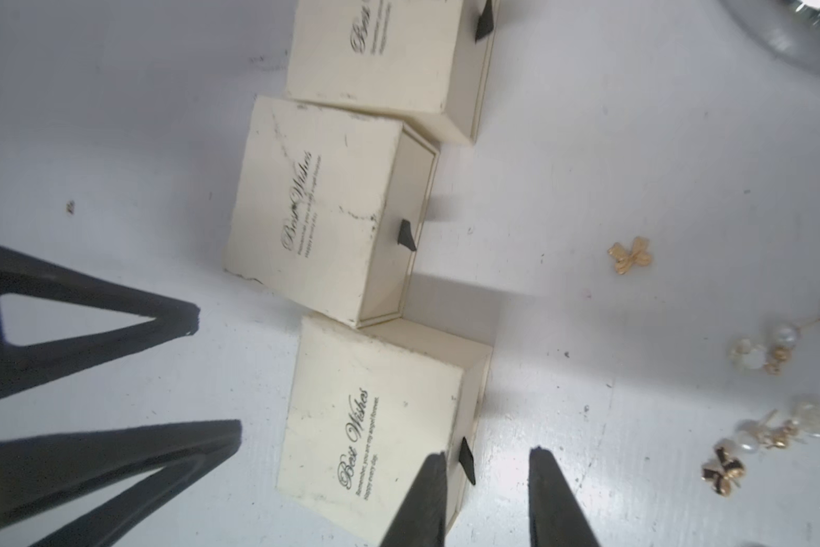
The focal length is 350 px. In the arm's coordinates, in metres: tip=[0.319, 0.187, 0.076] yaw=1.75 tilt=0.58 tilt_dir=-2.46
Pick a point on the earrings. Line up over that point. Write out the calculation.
Earrings: at (808, 419)
Spot straight below the gripper: (508, 391)
Error right in the image: about 0.108 m
Error up in the image: about 0.001 m
Image right, in the arm's axes = (cos(yaw), sin(yaw)) = (cos(1.75), sin(1.75)) = (-0.178, 0.984)
Image up, in the arm's axes = (-sin(yaw), cos(yaw)) = (-0.984, -0.178)
Move = error right * image right + error up * image up = 0.108 * (-0.178, 0.984) + 0.001 * (-0.984, -0.178) = (-0.020, 0.106) m
Target = tip + move = (0.319, 0.187) + (-0.020, 0.106) = (0.299, 0.293) m
Length of the move = sqrt((-0.020)^2 + 0.106^2) = 0.108 m
Lined up already (within 0.02 m)? 0.108 >= 0.02, so no
